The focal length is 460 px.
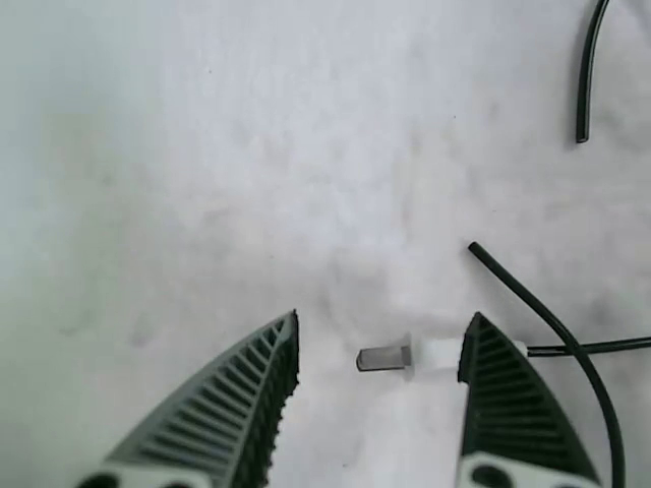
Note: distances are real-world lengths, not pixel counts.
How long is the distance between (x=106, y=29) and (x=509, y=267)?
6.92 inches

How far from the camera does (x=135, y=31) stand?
0.587 feet

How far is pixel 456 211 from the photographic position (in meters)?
0.159

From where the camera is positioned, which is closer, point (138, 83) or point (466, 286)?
point (466, 286)

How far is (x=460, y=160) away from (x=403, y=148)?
0.79 inches

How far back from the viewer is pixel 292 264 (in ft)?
0.534

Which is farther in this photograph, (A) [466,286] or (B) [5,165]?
(B) [5,165]

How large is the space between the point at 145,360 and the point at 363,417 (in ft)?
0.260

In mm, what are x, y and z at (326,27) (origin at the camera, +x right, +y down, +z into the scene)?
(0, -81, 172)

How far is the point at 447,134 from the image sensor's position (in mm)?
163

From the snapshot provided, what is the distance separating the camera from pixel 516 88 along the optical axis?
0.532ft

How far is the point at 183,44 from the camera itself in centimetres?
17.6

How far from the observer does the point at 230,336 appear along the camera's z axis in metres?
0.162

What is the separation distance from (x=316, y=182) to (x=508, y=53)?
0.268 ft

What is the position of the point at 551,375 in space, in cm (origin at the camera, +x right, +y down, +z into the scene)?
(7.3, 4.3, 15.0)

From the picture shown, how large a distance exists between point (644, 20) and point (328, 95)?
0.375 feet

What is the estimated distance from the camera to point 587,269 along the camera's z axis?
0.502 feet

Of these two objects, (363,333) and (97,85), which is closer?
(363,333)

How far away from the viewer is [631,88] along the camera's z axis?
0.519 ft

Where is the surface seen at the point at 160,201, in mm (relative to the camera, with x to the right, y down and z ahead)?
(-61, -16, 170)

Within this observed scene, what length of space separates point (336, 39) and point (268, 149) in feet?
0.159
